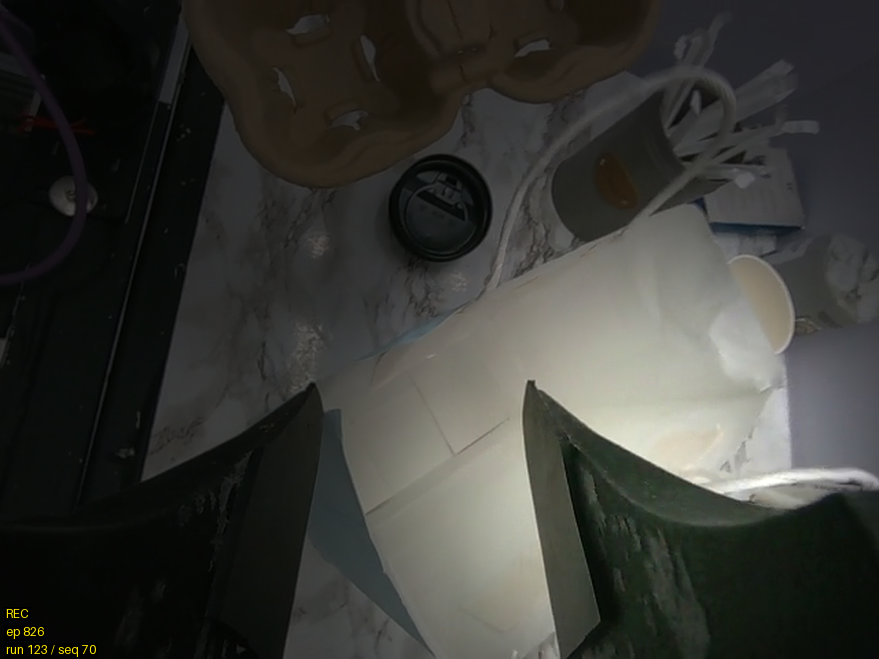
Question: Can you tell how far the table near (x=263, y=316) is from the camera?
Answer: Its depth is about 43.6 centimetres.

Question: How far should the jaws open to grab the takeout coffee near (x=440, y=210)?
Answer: Roughly 9.4 centimetres.

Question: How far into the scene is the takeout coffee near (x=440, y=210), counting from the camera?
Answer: 49.1 centimetres or so.

